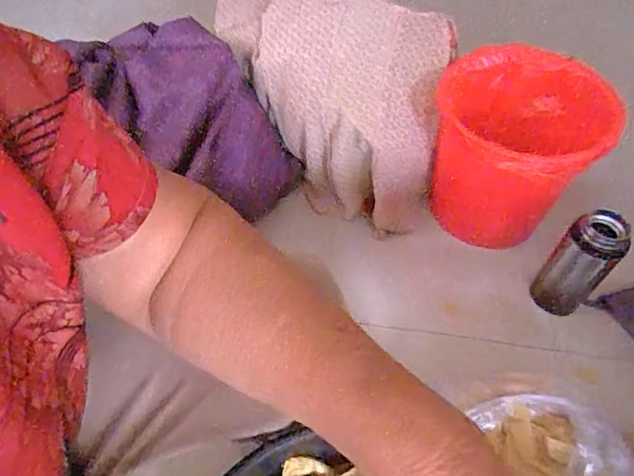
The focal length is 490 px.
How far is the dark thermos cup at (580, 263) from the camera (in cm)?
72.8
